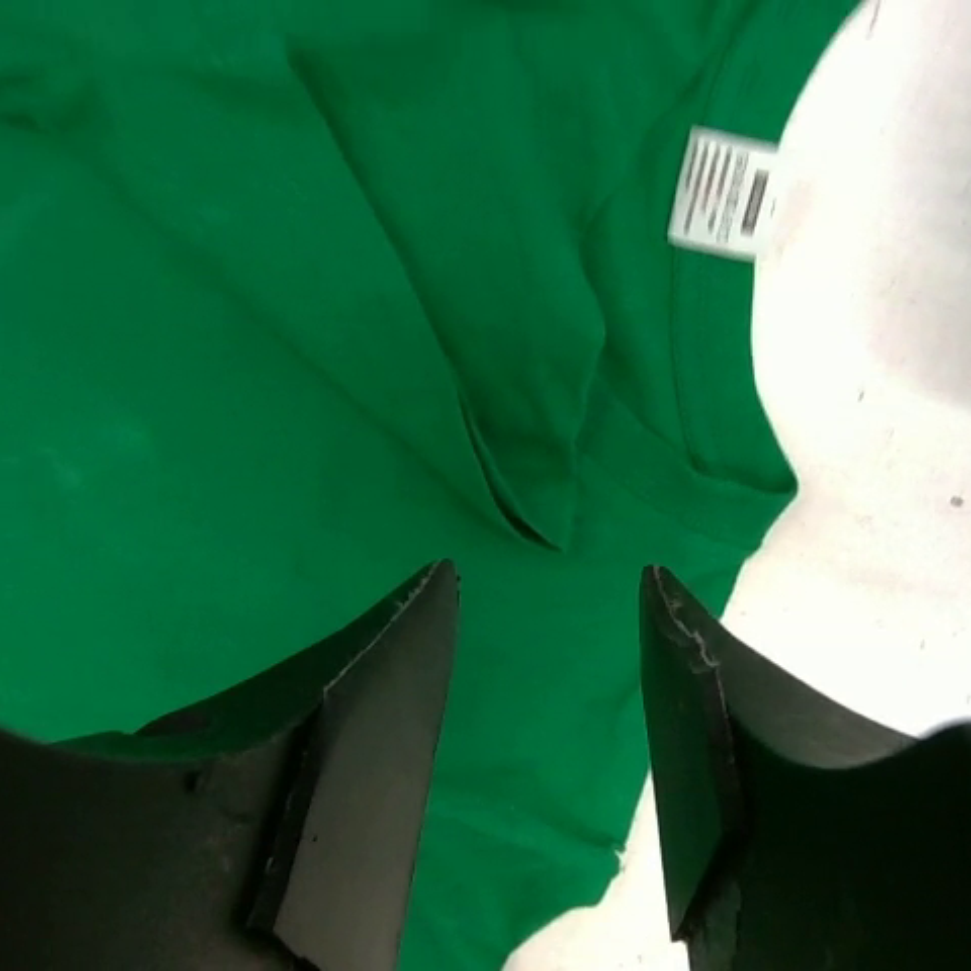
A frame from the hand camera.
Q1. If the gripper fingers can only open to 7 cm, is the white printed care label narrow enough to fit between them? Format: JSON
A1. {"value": true}

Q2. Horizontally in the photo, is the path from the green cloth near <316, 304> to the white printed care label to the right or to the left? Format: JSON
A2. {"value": "right"}

